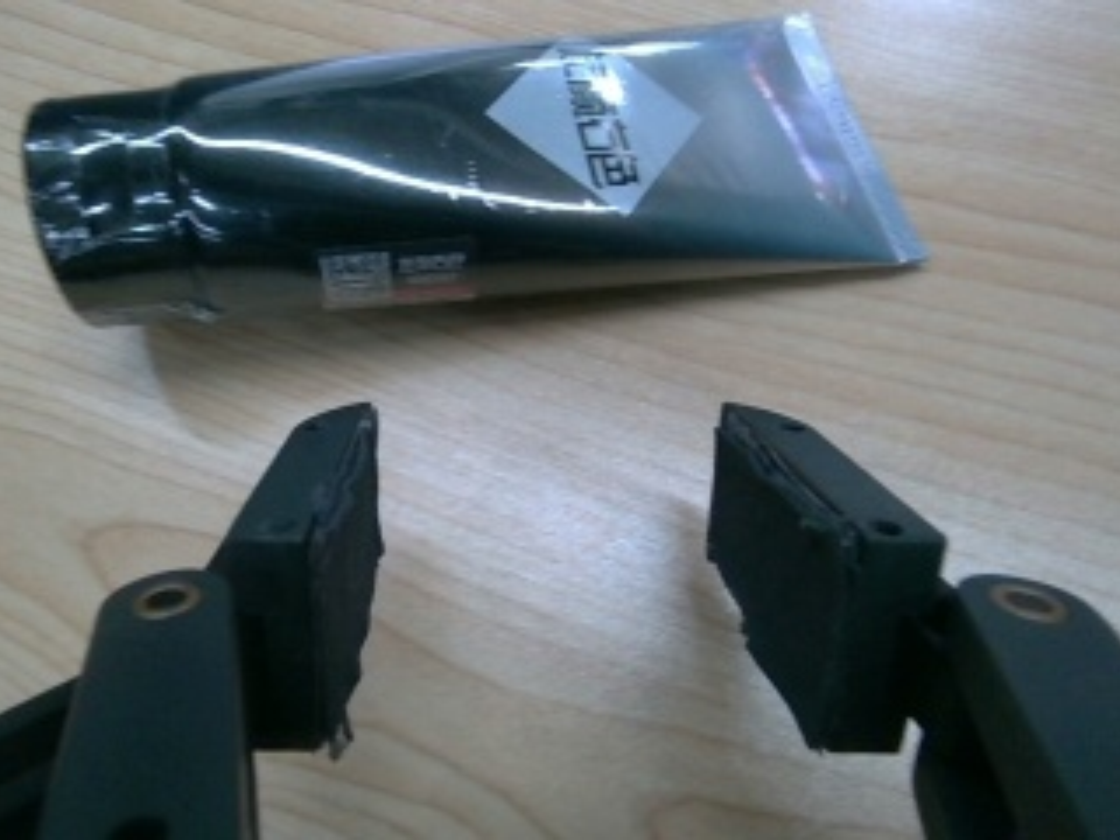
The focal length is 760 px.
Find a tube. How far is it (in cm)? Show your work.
Pixel: (656, 155)
Edges: (28, 205), (862, 138)
Span in pixels = √((862 - 28)² + (205 - 138)²) = 837 px
Actual span ≈ 14.6 cm
Distance = focal length × actual span / span in pixels = 760 × 14.6 / 837 = 13.3 cm
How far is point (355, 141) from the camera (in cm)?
12.2
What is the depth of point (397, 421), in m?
0.13
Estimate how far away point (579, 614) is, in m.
0.12
